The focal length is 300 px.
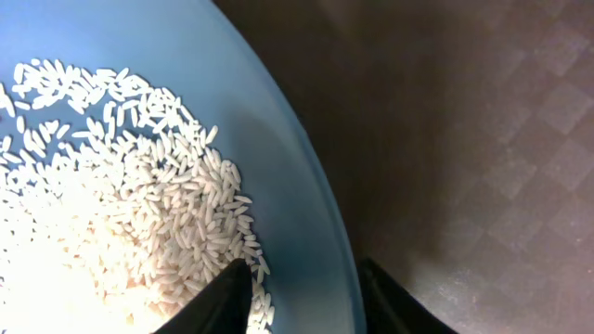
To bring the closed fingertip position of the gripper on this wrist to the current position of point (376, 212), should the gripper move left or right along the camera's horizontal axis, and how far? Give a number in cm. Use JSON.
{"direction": "right", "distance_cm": 2.7}

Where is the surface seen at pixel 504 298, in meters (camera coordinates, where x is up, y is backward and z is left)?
(-0.043, -0.098, -0.068)

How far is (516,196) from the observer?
0.311 feet

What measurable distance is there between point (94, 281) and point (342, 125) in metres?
0.10

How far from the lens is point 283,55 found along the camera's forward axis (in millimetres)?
99

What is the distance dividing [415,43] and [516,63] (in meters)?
0.03

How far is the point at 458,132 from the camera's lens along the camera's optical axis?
95 mm

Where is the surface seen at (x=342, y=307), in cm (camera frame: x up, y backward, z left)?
(-3.8, -8.3, -1.2)

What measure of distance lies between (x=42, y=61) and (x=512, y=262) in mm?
170

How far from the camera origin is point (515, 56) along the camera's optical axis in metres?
0.09

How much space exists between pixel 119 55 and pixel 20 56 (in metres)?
0.04

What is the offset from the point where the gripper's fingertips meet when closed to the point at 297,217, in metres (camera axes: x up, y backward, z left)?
(0.019, 0.008, -0.001)

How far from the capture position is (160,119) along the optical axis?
0.10 metres

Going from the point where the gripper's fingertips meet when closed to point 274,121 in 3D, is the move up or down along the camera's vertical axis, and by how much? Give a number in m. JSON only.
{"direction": "up", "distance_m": 0.047}

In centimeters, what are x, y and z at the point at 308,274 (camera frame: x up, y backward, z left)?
(-3.1, -8.9, -0.3)

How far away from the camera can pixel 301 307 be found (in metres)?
0.09

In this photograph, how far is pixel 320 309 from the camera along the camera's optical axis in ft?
0.29

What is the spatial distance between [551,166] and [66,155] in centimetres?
15.8

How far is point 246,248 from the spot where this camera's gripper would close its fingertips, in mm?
18

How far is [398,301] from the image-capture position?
0.215 ft

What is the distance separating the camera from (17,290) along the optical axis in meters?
0.11

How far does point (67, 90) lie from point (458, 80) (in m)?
0.13
